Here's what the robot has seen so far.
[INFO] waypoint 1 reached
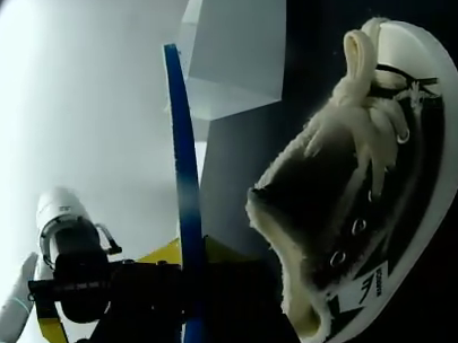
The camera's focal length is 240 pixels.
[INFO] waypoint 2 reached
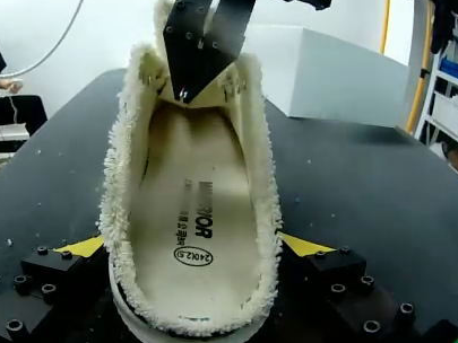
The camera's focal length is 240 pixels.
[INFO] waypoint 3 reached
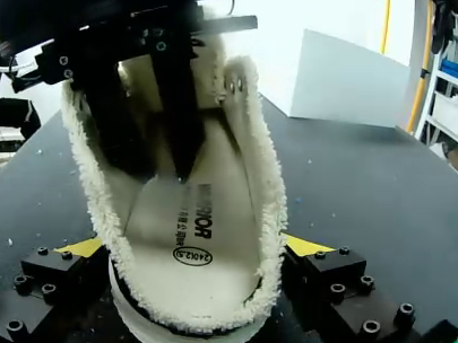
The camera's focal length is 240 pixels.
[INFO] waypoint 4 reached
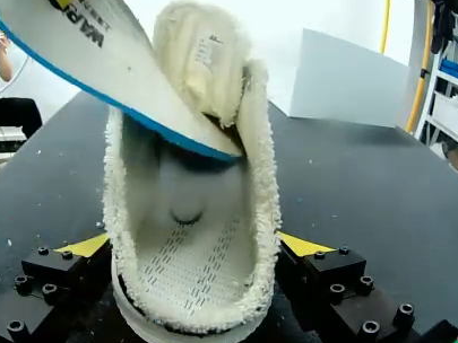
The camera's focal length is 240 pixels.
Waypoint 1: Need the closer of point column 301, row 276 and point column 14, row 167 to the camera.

point column 301, row 276

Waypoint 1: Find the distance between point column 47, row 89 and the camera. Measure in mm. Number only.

1172

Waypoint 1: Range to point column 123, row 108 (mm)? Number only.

1347

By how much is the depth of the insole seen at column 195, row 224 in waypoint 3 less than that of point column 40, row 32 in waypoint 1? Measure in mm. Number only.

952

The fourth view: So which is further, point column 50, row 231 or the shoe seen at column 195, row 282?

point column 50, row 231

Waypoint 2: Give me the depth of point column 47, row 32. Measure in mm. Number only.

953

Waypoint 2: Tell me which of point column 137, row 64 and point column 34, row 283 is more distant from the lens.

point column 137, row 64

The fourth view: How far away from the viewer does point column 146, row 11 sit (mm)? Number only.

1130

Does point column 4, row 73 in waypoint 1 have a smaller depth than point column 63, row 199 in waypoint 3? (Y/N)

N

